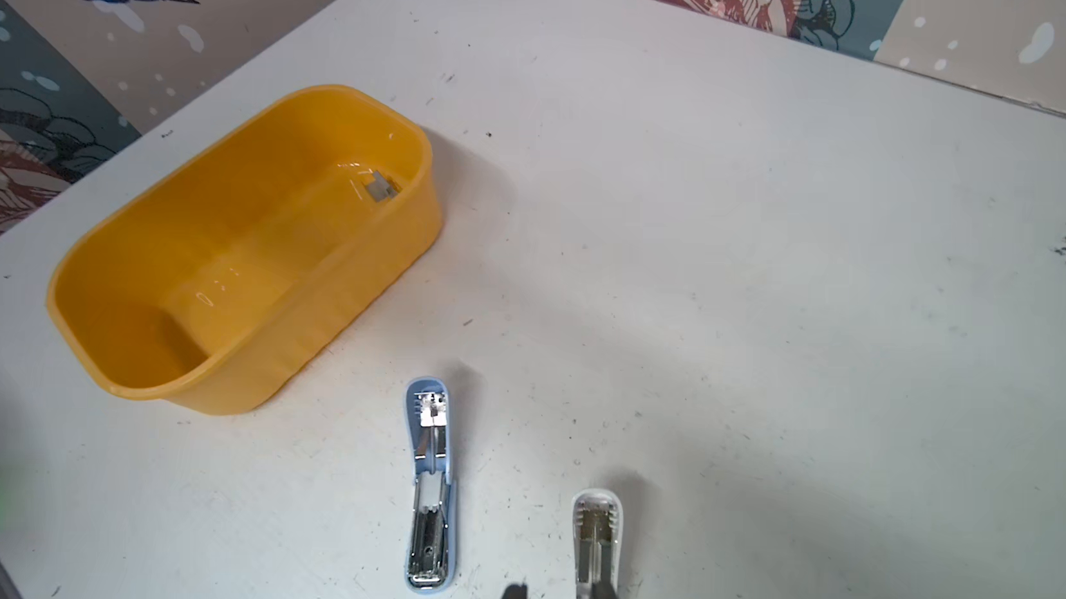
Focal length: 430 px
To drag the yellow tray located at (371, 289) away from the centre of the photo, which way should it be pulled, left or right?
left

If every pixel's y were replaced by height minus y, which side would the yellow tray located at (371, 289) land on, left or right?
left

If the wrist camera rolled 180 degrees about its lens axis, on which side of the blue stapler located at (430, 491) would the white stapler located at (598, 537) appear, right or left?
left

